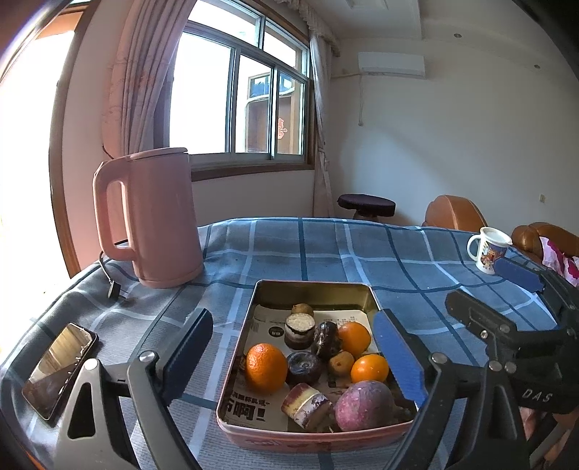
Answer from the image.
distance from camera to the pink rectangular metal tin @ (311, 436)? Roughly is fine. I'd estimate 11 centimetres.
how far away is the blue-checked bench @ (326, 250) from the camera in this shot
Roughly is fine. That's 45 centimetres.
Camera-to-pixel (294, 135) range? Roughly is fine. About 220 centimetres from the camera.
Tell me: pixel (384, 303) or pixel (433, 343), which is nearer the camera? Pixel (433, 343) is in front.
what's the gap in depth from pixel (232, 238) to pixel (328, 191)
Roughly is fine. Approximately 205 centimetres.
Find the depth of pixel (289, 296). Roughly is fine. It's roughly 30 centimetres from the lens.
